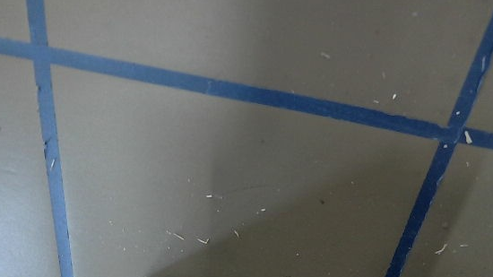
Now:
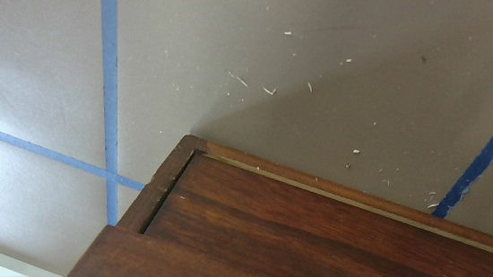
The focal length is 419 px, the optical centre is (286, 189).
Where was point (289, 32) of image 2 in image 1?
[210, 195]
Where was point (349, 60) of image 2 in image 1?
[263, 209]
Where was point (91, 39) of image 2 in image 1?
[44, 220]
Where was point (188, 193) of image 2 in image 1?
out of view
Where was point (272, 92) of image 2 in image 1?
[205, 241]
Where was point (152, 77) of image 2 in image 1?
[101, 243]
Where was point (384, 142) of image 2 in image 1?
[308, 267]
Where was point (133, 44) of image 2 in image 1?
[80, 219]
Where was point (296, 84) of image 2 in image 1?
[224, 233]
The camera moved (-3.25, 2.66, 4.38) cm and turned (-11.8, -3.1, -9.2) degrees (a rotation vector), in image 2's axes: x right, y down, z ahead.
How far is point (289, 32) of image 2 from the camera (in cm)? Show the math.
Same point in image 1: (210, 195)
Lens distortion: small
Corrected for the turn = (210, 195) rotated by (11.8, 3.1, 9.2) degrees = (239, 98)
Parallax in y = 98 − 32 = 66 px
Pixels from centre = 98 − 189 = -91 px
Depth = (focal length × move down − pixels from centre × move ahead) / parallax = (419 × 2.66 − (-91) × 4.38) / 66 = (1114.54 − (-398.58)) / 66 = 1513.12 / 66 = 22.9 cm
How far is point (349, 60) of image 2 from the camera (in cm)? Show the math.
Same point in image 1: (263, 209)
Lens distortion: small
Corrected for the turn = (263, 209) rotated by (11.8, 3.1, 9.2) degrees = (290, 120)
Parallax in y = 120 − 60 = 60 px
Pixels from centre = 120 − 189 = -69 px
Depth = (focal length × move down − pixels from centre × move ahead) / parallax = (419 × 2.66 − (-69) × 4.38) / 60 = (1114.54 − (-302.22)) / 60 = 1416.76 / 60 = 23.6 cm
